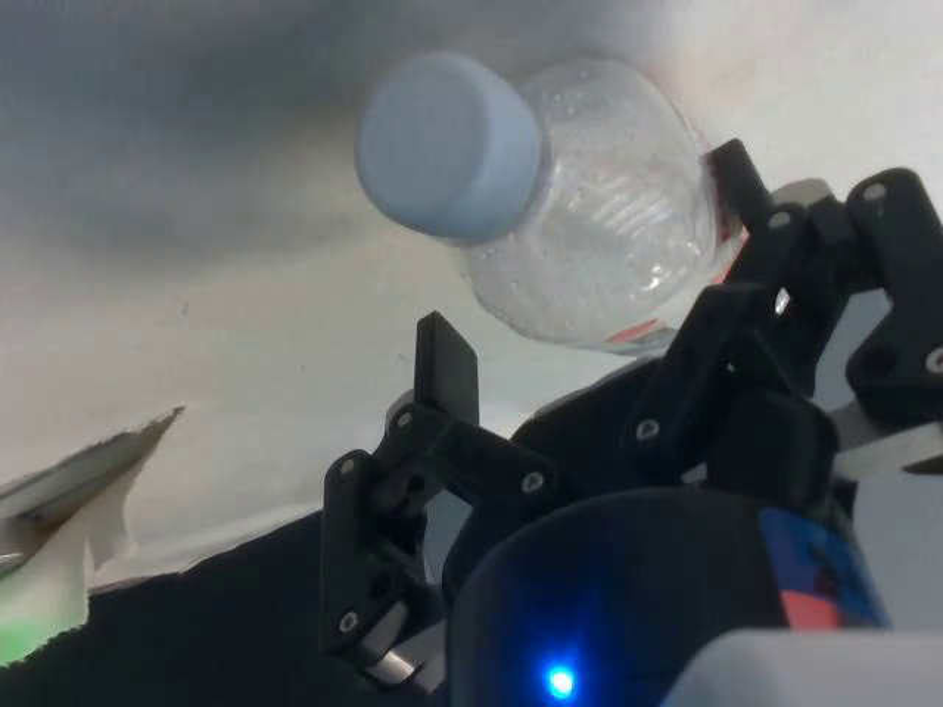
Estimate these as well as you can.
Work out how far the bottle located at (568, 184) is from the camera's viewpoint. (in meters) approximately 0.180 meters
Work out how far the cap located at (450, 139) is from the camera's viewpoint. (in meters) approximately 0.156 meters
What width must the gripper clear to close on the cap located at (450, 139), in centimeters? approximately 3.4 centimeters
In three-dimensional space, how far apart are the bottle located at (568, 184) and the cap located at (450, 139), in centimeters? approximately 3.3 centimeters
